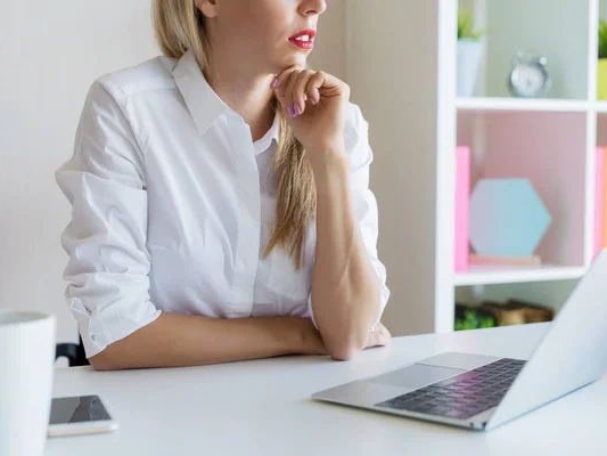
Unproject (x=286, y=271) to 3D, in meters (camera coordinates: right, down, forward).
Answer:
(-0.03, 0.07, 1.40)

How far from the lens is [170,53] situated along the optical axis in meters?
1.52

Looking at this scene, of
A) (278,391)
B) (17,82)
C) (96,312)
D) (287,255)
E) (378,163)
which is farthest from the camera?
(378,163)

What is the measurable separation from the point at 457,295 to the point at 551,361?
1781 millimetres

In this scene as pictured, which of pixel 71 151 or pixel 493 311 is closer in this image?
pixel 71 151

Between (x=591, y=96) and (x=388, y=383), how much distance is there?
166cm

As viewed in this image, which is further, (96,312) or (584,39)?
(584,39)

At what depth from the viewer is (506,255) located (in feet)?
7.78

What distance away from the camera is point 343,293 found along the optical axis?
1.32 m

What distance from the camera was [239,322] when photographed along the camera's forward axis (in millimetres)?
1212

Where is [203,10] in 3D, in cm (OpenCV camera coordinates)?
(-18, -39, 146)

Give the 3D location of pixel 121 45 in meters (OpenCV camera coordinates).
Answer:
(-0.46, -0.46, 2.09)

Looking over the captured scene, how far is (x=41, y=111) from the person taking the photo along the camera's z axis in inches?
79.6

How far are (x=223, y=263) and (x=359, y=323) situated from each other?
269 mm

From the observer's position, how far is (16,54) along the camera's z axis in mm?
1985

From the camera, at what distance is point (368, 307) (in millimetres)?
1324

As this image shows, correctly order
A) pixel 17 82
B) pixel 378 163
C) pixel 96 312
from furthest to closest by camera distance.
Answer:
pixel 378 163 → pixel 17 82 → pixel 96 312

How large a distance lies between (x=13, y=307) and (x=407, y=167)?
108 centimetres

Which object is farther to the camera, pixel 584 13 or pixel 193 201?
pixel 584 13

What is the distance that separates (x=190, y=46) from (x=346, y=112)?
1.00 feet

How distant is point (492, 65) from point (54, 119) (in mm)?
1320

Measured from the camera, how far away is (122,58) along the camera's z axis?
2094 millimetres

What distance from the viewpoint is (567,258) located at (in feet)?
7.89
